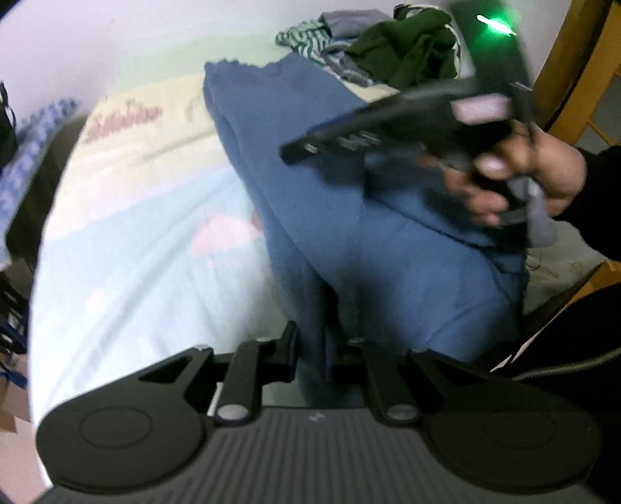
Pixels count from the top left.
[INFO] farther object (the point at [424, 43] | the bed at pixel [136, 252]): point at [424, 43]
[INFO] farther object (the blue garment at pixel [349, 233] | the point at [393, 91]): point at [393, 91]
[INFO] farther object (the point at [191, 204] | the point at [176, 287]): point at [191, 204]
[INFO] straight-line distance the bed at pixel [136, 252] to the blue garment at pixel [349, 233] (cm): 18
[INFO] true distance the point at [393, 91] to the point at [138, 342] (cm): 54
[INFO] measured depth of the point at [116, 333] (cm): 17
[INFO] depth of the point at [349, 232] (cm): 22
